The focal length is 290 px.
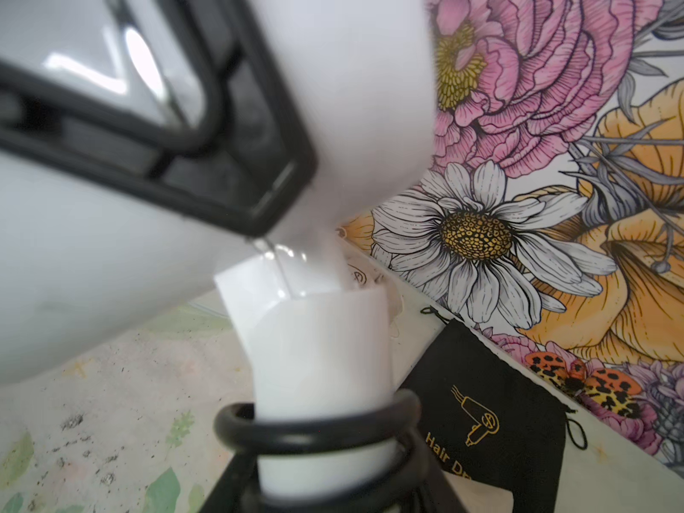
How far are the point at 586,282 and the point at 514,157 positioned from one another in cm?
19.0

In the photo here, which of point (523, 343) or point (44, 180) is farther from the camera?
point (523, 343)

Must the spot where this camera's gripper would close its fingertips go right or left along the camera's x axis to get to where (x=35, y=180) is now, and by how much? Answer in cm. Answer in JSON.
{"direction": "left", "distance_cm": 4.4}

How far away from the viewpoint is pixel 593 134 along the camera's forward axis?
1.141 feet

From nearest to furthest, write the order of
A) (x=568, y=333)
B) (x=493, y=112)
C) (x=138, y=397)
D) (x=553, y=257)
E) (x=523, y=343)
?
1. (x=138, y=397)
2. (x=493, y=112)
3. (x=553, y=257)
4. (x=568, y=333)
5. (x=523, y=343)

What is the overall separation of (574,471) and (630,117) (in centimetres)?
41.3

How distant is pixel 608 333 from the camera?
0.424 m

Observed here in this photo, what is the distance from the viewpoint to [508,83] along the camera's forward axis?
14.52 inches

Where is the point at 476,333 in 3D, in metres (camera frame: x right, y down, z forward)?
(0.242, 0.132, 0.530)

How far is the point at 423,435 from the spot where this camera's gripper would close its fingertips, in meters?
0.329

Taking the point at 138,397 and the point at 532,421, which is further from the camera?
the point at 532,421

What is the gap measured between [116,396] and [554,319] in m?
0.597

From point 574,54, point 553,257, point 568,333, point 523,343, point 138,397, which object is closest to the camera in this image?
point 138,397

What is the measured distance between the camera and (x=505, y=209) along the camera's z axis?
1.414ft

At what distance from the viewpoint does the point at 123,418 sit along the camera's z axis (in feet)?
0.936

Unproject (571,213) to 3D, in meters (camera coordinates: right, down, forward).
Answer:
(0.296, -0.051, 0.391)

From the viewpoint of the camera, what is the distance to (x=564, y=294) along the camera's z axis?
435 mm

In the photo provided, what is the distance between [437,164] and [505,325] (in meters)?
0.281

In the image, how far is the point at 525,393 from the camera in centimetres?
43.1

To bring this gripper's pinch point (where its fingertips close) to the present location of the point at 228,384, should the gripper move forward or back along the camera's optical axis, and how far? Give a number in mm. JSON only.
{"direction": "forward", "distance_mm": 244}

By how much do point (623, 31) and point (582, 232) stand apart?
0.655 feet

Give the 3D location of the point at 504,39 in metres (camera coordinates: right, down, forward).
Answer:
(0.187, -0.234, 0.353)

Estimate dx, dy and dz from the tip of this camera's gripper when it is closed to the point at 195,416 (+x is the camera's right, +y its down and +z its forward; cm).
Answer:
(-16.0, 11.2, 21.3)

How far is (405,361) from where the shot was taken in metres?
0.433

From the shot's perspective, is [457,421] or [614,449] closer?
[457,421]

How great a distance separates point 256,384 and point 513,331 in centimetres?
54.8

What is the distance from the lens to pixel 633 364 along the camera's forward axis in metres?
0.423
